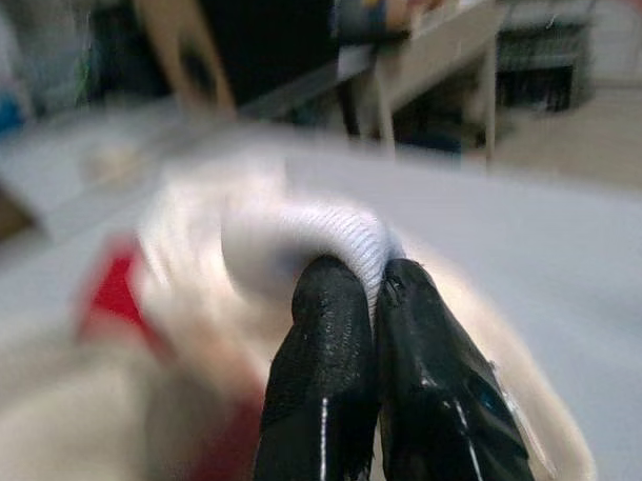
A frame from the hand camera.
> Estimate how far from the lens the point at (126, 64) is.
91.0 cm.
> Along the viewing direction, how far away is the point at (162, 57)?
81.6 cm.
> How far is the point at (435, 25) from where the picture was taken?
96.4 cm.
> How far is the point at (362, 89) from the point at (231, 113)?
34.1 cm.
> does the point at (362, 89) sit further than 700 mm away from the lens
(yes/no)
Yes.
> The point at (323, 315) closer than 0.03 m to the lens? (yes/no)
No.
